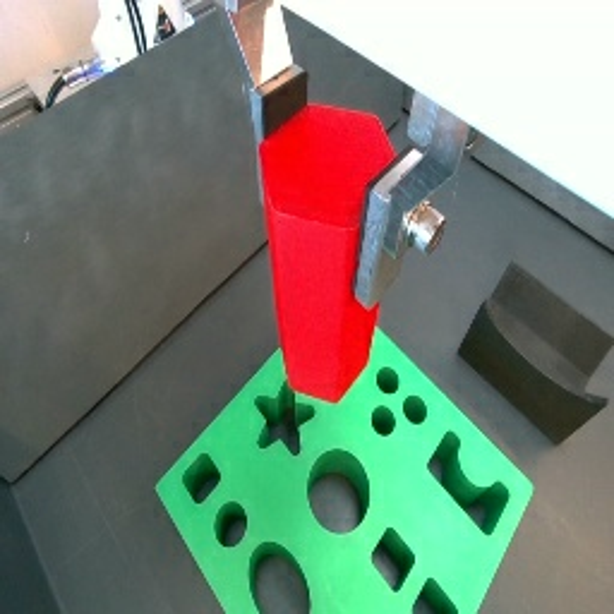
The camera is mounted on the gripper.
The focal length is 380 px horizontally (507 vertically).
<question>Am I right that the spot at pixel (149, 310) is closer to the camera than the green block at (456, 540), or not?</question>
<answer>no</answer>
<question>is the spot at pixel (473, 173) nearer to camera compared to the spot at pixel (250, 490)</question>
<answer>no</answer>
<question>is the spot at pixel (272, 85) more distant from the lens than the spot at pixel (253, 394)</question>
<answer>no</answer>
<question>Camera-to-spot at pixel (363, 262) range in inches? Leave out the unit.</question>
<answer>4.8</answer>
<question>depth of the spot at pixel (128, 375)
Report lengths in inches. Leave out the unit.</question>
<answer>16.4</answer>
